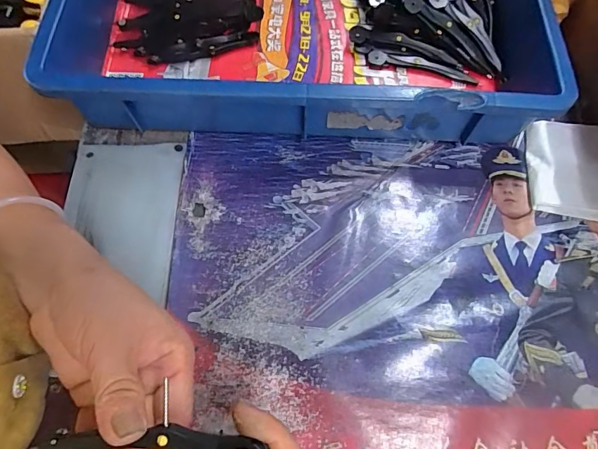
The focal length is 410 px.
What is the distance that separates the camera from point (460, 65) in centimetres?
41.2

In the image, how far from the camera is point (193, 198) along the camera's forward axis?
36.9cm

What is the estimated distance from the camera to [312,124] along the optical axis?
0.364m

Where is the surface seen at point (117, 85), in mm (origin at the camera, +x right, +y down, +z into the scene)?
(-137, -105, 320)

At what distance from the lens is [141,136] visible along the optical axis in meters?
0.392

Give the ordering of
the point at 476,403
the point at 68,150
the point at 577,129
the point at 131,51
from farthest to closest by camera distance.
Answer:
the point at 68,150 → the point at 131,51 → the point at 577,129 → the point at 476,403

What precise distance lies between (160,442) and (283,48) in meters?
0.369

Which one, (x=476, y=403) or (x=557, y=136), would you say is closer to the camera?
(x=476, y=403)

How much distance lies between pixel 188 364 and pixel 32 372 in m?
0.098

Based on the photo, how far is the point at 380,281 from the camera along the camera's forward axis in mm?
345

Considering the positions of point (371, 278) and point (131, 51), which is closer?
point (371, 278)

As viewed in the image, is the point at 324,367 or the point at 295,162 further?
the point at 295,162

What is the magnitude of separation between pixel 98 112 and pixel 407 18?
0.998 feet

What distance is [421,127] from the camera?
14.54 inches

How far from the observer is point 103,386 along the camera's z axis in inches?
8.26

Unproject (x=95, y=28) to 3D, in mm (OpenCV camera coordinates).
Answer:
(-192, -186, 401)

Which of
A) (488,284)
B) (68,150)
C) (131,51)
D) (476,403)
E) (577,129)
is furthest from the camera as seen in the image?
(68,150)

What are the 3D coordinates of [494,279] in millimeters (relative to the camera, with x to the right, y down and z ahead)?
(167, 47, 344)

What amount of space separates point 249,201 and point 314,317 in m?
0.117

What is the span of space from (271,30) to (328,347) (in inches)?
12.82

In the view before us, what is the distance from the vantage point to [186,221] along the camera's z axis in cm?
35.8

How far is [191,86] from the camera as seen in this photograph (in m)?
0.322

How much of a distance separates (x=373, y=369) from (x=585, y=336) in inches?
6.86
